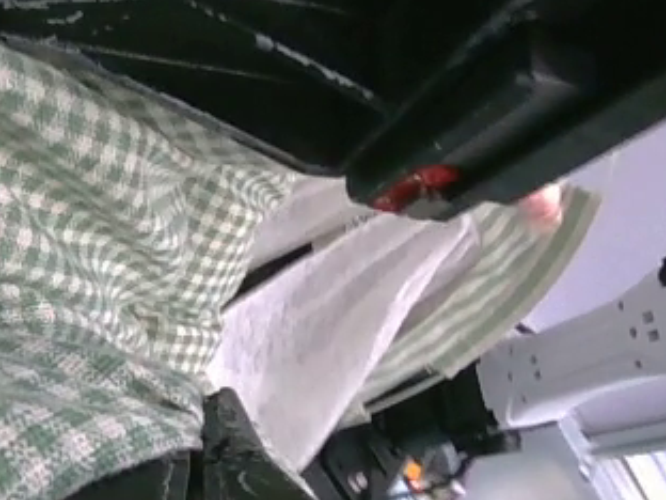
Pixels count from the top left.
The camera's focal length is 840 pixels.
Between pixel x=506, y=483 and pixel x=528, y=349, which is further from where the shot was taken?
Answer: pixel x=506, y=483
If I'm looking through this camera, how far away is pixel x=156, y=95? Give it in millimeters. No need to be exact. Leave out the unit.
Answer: 140
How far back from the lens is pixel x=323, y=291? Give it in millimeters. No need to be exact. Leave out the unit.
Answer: 494
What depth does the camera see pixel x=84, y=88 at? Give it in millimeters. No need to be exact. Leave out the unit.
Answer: 146
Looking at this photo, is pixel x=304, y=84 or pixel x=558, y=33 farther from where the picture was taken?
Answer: pixel x=304, y=84
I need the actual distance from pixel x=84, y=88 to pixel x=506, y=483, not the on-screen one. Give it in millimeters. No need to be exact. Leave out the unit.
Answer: 806
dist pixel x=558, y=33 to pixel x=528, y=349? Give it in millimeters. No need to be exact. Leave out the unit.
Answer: 512
